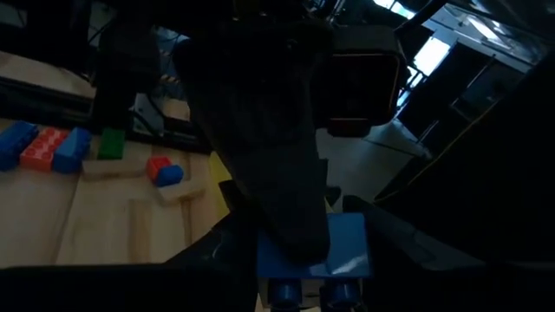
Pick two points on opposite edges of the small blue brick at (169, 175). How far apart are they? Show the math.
Physical span: about 4.0 cm
Edges: (156, 178), (183, 172)
Span in pixels = sqrt((183 - 156)^2 + (178 - 172)^2) = 28 px
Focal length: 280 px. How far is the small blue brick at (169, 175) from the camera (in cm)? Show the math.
Distance = focal length * physical span / span in pixels = 280 * 4.0 / 28 = 40.0 cm
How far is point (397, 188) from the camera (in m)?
2.232
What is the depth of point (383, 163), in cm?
348.3
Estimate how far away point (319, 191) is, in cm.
8.1
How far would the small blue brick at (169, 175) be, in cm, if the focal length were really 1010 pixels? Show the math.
Distance = focal length * physical span / span in pixels = 1010 * 4.0 / 28 = 144.3 cm
